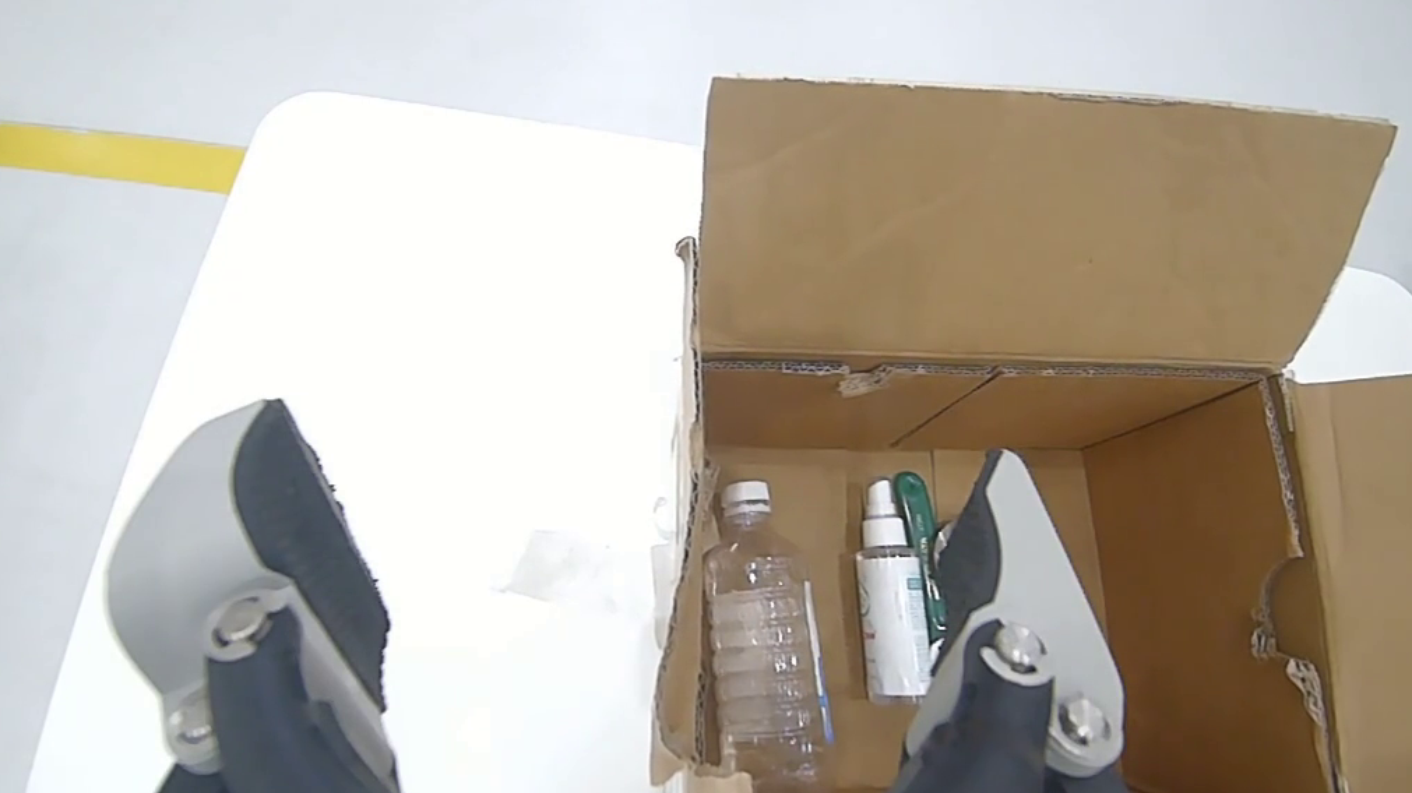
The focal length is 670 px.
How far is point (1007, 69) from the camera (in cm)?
129.4
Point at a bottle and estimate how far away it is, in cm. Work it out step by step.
Position in the image: (888, 578)
Edge pixels: (881, 479), (901, 700)
Apparent size = √((901 - 881)² + (700 - 479)²) = 222 px
Physical size ≈ 13.7 cm
Depth = focal length · physical size / apparent size = 670 · 13.7 / 222 = 41.3 cm
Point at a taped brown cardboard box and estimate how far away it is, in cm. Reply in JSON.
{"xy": [1323, 584], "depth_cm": 28.9}
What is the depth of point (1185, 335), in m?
0.298
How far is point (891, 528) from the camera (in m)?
0.427
